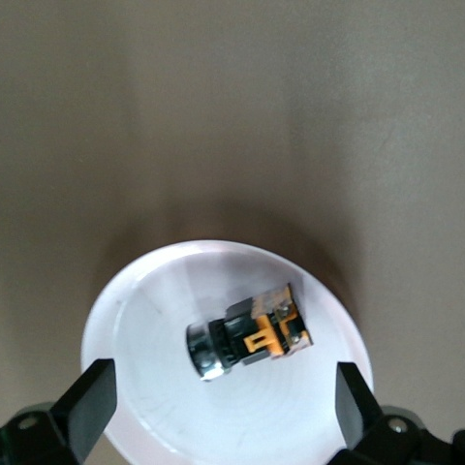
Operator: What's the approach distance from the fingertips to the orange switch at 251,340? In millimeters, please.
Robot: 38 mm
